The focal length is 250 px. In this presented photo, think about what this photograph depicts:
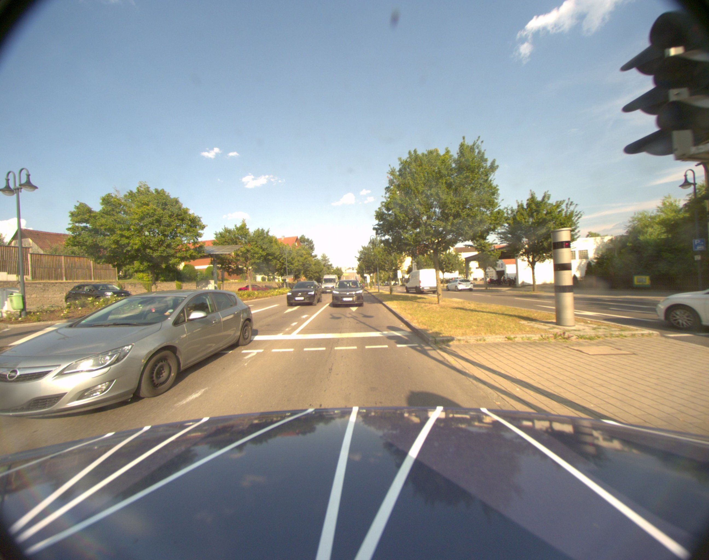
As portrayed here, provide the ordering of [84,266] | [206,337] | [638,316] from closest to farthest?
[206,337]
[638,316]
[84,266]

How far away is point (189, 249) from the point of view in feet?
54.8

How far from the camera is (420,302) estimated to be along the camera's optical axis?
1565 centimetres

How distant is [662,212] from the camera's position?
75.4ft

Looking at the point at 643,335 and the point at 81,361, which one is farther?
the point at 643,335

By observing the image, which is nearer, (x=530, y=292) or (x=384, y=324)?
(x=384, y=324)

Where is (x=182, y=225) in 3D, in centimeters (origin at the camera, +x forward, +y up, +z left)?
(1687, 385, 1179)

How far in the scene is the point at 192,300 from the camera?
4.79 m

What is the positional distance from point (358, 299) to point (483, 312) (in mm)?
6717

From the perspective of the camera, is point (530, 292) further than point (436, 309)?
Yes

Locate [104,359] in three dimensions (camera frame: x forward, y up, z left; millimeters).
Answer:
(3049, -933, 3074)

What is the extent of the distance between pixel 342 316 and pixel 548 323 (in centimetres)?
762

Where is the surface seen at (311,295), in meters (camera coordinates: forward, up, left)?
(15.73, -0.82, 2.81)

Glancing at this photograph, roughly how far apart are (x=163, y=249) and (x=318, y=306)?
34.2 feet

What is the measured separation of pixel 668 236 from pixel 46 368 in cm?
3219

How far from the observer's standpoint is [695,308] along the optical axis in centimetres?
608

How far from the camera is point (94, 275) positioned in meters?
26.1

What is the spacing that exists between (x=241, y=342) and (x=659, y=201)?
38.3 meters

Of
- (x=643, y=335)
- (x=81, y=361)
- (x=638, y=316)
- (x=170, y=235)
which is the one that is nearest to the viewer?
(x=81, y=361)

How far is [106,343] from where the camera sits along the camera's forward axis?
3.37 meters

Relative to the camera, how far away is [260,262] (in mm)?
25162

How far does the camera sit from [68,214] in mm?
13825

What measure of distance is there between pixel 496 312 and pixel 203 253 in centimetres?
1914
